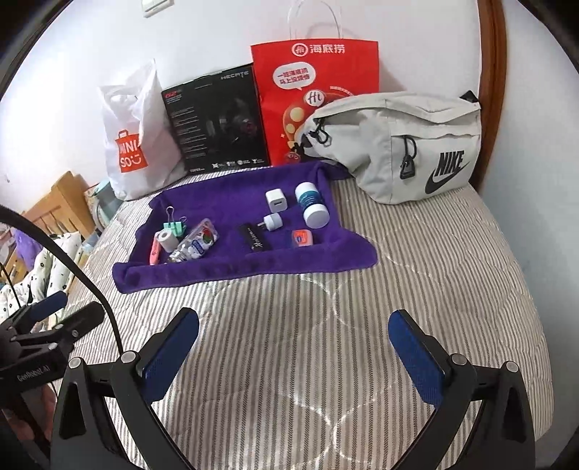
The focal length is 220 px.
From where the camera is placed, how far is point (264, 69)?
298 millimetres

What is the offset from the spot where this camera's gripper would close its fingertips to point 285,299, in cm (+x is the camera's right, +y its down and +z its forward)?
(-1.1, 2.9, 13.5)

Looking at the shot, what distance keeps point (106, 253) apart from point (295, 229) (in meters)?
0.423

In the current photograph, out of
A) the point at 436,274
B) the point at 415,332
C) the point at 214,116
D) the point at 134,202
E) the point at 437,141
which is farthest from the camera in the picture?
the point at 134,202

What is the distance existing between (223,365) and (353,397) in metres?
0.143

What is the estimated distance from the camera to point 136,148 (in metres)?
0.356

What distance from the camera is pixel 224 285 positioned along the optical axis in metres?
0.286

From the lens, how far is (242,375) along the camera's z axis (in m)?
0.206

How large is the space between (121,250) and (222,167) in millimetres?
297

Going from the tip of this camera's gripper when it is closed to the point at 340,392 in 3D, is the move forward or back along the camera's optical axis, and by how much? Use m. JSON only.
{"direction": "forward", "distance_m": 0.055}

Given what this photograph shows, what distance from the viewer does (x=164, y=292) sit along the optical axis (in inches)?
11.24

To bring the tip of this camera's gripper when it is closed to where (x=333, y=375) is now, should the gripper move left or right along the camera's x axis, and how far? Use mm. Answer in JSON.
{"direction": "right", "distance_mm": 39}

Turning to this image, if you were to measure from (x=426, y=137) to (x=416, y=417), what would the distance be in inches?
15.06

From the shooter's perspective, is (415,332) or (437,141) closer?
(415,332)

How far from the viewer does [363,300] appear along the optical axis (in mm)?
251

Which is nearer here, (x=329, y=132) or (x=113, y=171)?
(x=329, y=132)

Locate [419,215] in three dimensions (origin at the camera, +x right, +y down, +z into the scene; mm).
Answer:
(213, -52, 333)

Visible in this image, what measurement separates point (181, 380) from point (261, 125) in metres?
0.456

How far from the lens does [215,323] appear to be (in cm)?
25.1

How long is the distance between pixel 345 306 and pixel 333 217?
12.0cm

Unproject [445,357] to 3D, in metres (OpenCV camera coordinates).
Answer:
(0.057, 0.042, 0.062)

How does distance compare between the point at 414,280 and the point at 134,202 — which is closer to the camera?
the point at 414,280

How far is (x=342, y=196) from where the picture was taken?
1.247 ft

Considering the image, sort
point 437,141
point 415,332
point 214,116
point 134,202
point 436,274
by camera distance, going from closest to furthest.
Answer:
point 415,332, point 436,274, point 437,141, point 214,116, point 134,202

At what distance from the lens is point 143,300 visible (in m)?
0.279

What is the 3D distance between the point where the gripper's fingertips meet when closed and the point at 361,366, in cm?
13.3

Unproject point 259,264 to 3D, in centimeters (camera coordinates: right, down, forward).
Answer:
(-4.3, 2.3, 27.4)
